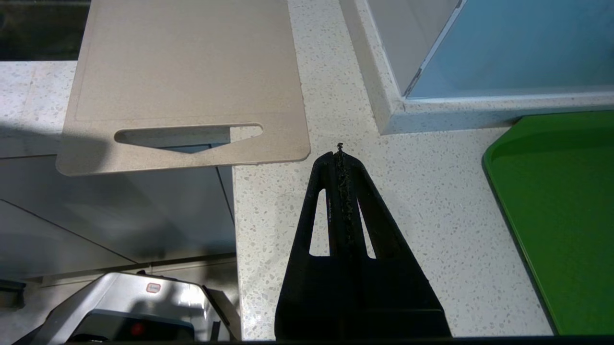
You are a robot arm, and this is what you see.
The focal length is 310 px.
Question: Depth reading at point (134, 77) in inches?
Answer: 13.5 in.

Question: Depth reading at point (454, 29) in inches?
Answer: 11.0 in.

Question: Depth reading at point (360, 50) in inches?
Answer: 15.9 in.

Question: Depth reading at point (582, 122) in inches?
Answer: 15.6 in.

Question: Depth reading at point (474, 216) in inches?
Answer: 13.5 in.

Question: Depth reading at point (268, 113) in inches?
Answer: 13.9 in.

